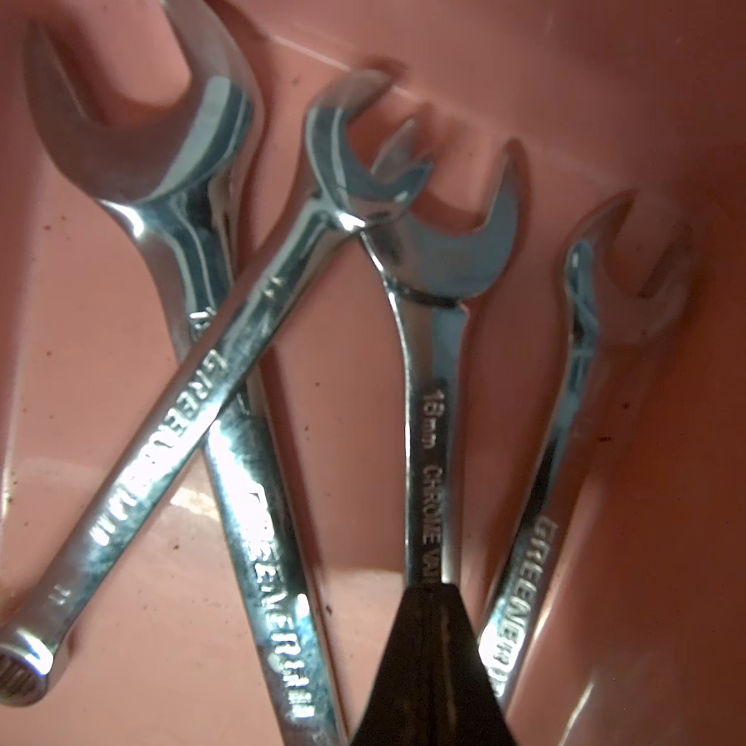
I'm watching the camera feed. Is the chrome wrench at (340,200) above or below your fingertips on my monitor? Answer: above
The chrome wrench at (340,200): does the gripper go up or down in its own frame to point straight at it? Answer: up
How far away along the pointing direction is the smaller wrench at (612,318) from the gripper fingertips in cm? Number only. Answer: 2.7
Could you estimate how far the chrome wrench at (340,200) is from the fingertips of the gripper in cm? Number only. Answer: 8.4
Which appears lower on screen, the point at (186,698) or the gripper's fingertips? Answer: the point at (186,698)
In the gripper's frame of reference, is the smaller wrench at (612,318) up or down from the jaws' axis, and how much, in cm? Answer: up: 5.5
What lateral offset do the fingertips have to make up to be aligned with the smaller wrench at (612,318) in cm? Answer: right: 4.0
